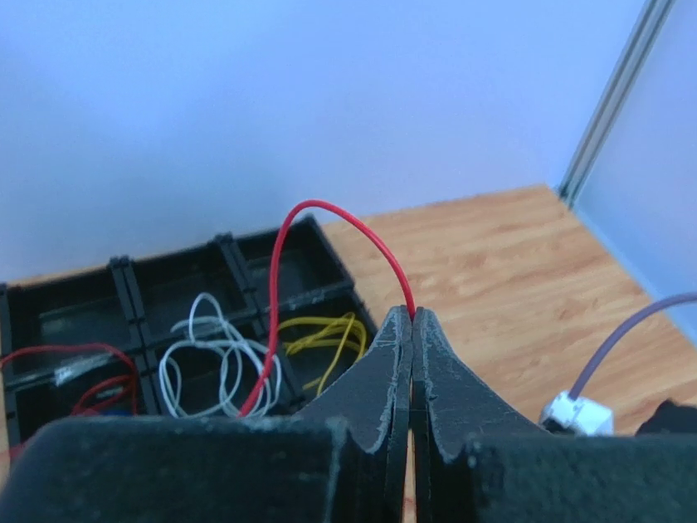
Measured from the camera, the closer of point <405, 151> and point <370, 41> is point <370, 41>.
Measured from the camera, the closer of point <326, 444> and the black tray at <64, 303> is point <326, 444>.
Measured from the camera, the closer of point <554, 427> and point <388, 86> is point <554, 427>.
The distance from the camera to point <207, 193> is 74 cm.
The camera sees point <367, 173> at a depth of 81 cm.
